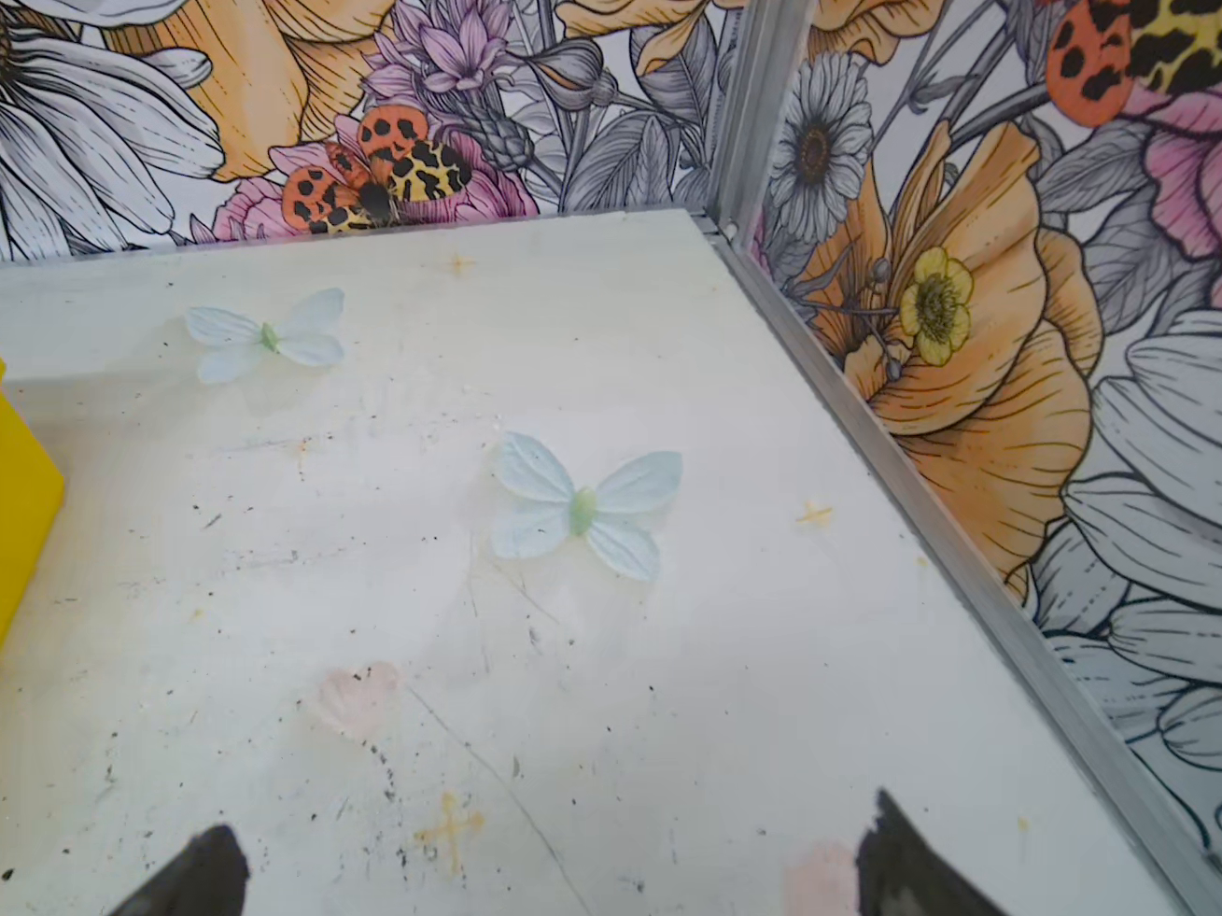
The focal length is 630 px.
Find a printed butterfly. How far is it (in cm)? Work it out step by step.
Pixel: (342, 198)
Edges: (285, 217), (435, 141)
Size in the image = √((435 - 285)² + (217 - 141)²) = 168 px
True size ≈ 13.5 cm
Distance = focal length · true size / size in the image = 630 · 13.5 / 168 = 50.6 cm
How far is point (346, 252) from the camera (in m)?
0.471
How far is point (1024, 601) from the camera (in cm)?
35.5
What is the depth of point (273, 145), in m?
0.470
